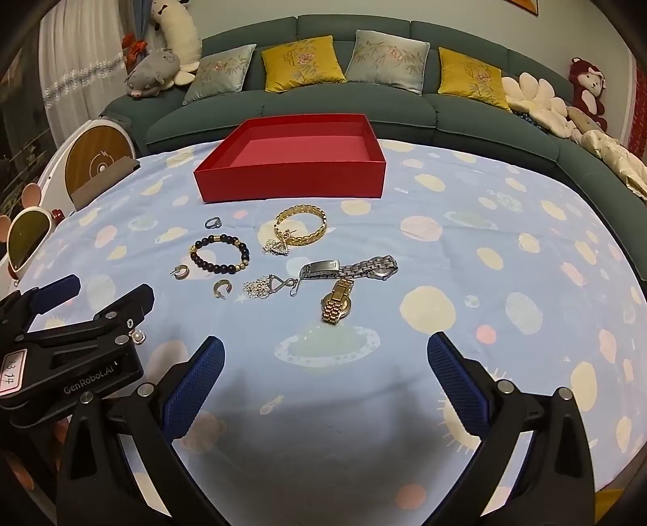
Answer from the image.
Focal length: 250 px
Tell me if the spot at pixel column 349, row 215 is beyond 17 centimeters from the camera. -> Yes.
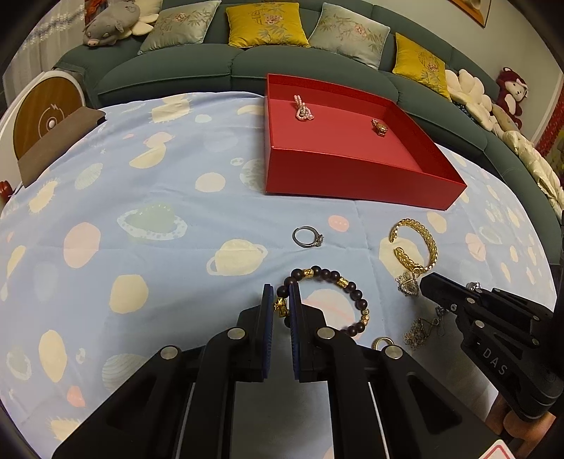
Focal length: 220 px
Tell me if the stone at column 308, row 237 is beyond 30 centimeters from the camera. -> No.
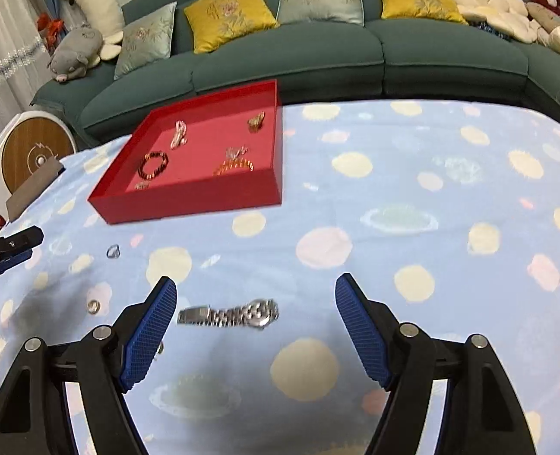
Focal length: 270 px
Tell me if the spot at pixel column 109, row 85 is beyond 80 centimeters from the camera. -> Yes.
